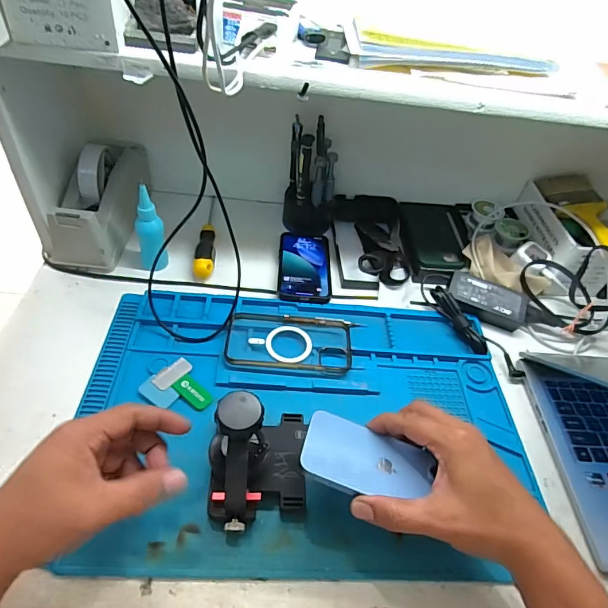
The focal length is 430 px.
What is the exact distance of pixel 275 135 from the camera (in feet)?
2.421

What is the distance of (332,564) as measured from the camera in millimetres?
384

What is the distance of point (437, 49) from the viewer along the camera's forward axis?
0.472m

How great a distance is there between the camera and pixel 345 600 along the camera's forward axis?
36.5 centimetres

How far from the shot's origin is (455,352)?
0.564m

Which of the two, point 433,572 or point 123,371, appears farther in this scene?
point 123,371

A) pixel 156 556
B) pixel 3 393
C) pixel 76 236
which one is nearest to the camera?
pixel 156 556

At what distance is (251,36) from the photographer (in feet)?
1.385

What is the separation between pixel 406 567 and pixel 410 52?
509 millimetres

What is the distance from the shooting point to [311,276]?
1.994ft

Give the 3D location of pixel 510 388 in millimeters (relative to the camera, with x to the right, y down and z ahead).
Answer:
(260, 107, 543)

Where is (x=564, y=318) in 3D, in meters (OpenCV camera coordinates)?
(0.374, 0.021, 0.620)

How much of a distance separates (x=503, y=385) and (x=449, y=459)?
24.6 cm

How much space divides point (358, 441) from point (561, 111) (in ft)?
1.351

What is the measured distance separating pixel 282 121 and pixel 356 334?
0.399 metres

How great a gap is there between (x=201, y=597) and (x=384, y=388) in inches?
10.88

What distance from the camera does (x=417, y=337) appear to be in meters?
0.573

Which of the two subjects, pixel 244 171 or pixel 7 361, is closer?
pixel 7 361

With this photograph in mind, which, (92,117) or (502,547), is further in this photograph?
(92,117)

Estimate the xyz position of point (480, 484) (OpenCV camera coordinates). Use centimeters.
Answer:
(13.5, 13.8, 32.8)

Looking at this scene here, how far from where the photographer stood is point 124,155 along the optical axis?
0.655m

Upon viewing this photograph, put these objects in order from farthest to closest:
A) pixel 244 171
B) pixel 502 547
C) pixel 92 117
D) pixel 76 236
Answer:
pixel 244 171 > pixel 92 117 > pixel 76 236 > pixel 502 547
